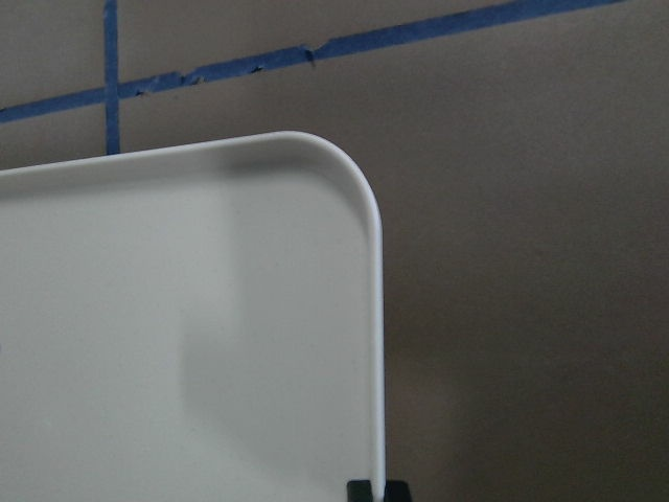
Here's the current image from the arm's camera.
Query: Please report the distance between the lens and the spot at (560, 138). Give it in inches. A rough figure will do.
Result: Roughly 8 inches
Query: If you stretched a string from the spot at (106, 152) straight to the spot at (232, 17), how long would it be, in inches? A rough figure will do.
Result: Roughly 4 inches
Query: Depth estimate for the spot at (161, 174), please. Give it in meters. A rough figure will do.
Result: Roughly 0.22 meters
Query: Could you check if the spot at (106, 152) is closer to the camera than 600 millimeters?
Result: Yes
